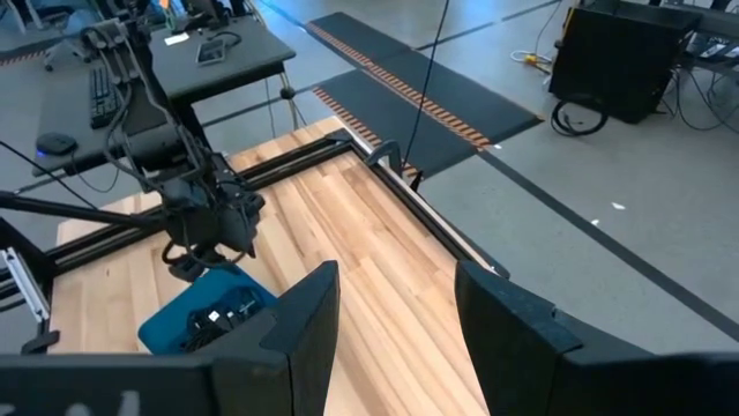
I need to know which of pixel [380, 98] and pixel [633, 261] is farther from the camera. pixel [380, 98]
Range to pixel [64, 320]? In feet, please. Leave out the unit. 2.3
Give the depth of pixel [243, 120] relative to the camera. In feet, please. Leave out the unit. 9.1
